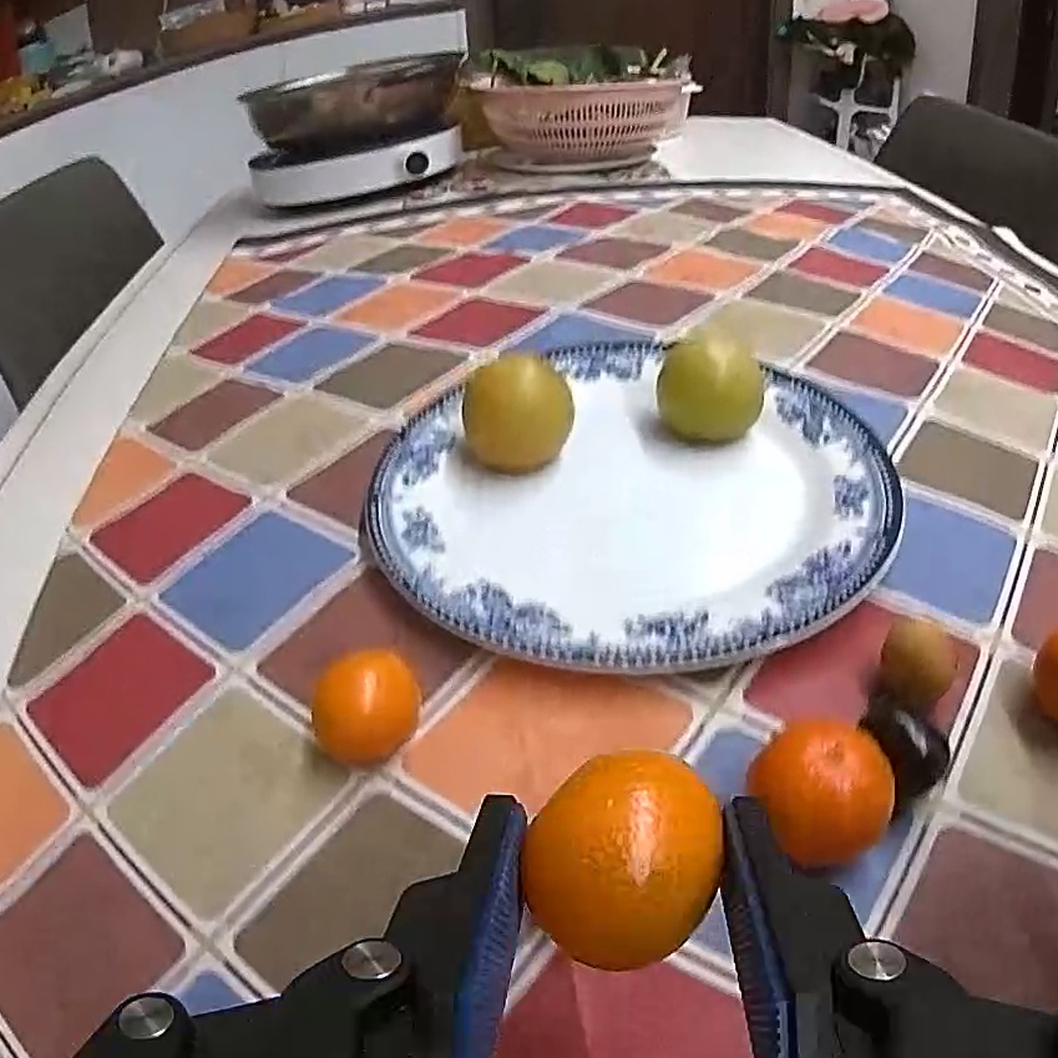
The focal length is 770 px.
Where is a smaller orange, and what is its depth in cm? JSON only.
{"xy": [365, 704], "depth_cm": 21.3}
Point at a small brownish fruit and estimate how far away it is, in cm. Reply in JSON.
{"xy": [917, 661], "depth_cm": 22.8}
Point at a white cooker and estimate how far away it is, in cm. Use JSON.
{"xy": [357, 166], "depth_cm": 64.4}
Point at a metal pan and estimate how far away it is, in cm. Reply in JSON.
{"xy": [350, 95], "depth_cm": 60.3}
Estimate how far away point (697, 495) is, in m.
0.314
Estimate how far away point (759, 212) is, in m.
0.623
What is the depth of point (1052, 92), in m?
1.390
